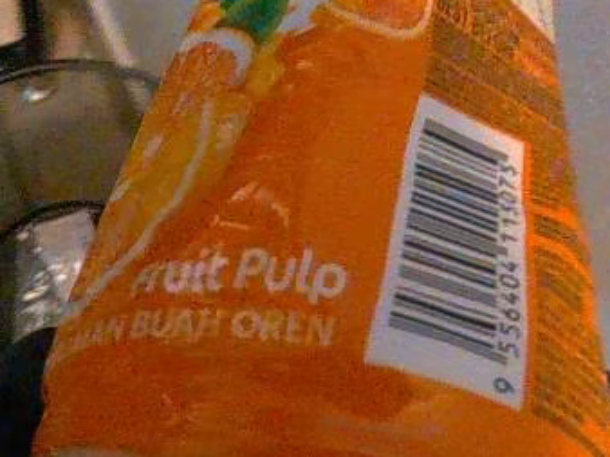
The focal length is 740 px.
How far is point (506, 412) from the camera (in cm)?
6.0
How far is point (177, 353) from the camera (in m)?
0.061
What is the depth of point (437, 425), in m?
0.058
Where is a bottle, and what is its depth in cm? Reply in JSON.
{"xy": [329, 405], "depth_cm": 5.7}
